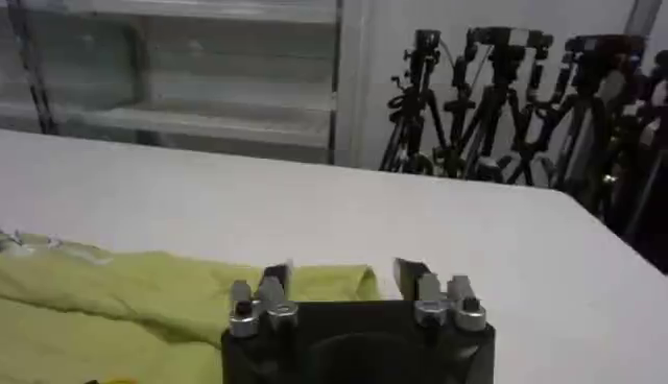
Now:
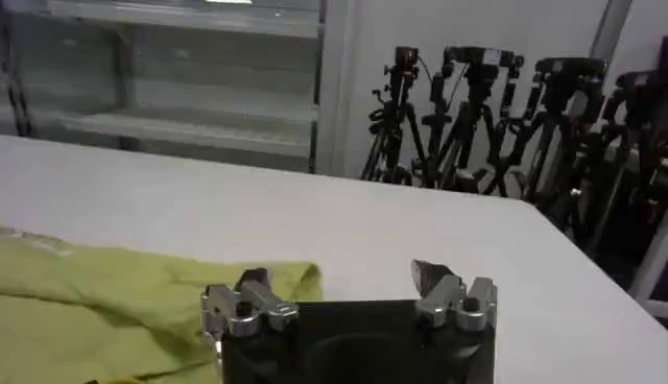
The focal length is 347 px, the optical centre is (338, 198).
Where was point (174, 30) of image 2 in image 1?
[189, 21]
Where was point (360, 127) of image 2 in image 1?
[379, 116]
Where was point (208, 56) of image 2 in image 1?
[223, 47]
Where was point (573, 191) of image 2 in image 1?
[607, 178]
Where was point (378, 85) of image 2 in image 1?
[397, 71]
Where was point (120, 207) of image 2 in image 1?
[139, 203]
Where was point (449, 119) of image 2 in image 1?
[472, 105]
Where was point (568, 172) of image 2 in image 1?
[600, 157]
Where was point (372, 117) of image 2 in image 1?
[391, 104]
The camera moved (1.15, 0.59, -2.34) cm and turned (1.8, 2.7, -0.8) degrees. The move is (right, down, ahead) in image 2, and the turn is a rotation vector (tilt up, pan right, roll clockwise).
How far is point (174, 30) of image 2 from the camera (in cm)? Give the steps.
Match in image 1: (189, 21)
Lens distortion: small
Without the rotation = (189, 21) rotated by (-1.8, -2.7, 0.8) degrees = (174, 29)
Parallax in y = 29 - 30 = -1 px, too small to triangulate
Depth by eye ≈ 137.9 cm
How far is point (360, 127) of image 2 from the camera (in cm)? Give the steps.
Match in image 1: (379, 116)
Lens distortion: small
Without the rotation = (379, 116) rotated by (-1.8, -2.7, 0.8) degrees = (363, 128)
Parallax in x = 363 - 360 = 3 px, too small to triangulate
Depth by eye ≈ 158.6 cm
